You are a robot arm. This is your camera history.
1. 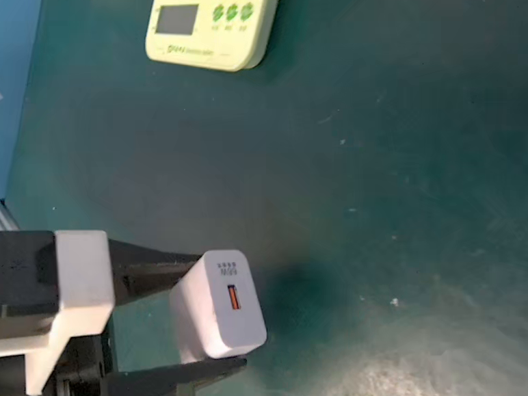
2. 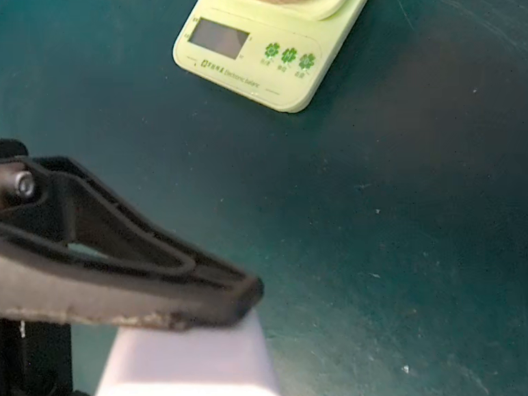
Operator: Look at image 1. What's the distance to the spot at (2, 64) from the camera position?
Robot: around 678 mm
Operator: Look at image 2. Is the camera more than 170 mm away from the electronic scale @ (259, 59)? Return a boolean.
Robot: true
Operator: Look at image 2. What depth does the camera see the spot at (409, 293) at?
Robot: around 278 mm
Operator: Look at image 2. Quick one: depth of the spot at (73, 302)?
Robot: around 78 mm
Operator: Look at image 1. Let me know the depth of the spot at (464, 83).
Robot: around 230 mm
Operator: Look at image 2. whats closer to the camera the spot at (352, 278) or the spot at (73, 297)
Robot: the spot at (73, 297)
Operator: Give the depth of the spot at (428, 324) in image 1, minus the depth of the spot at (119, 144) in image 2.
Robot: -178 mm
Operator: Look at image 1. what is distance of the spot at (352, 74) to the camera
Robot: around 269 mm
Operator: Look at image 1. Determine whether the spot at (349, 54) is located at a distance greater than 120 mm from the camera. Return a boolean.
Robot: true
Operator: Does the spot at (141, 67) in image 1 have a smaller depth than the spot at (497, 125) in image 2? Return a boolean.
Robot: false
